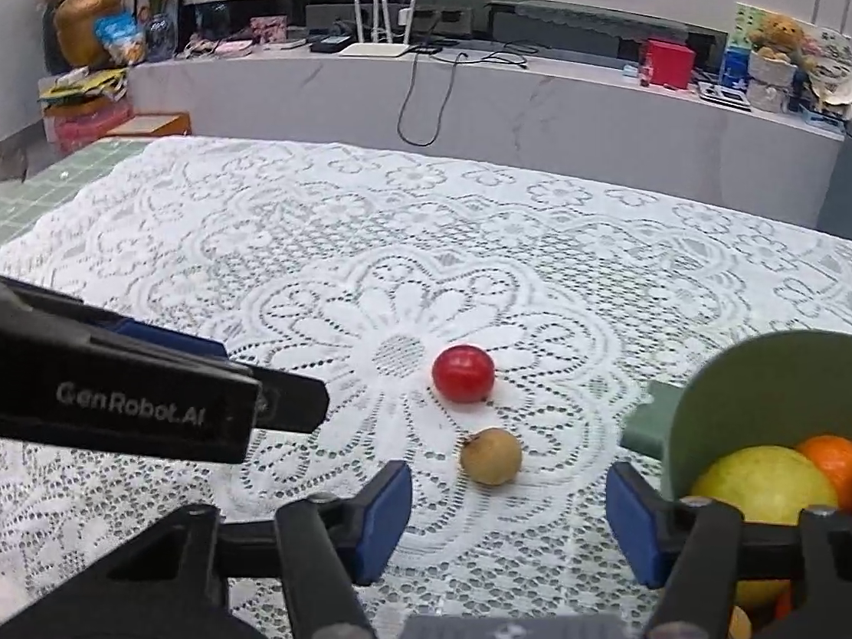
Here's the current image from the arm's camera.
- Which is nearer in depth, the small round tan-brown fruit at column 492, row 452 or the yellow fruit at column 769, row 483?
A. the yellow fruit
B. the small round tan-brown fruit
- A
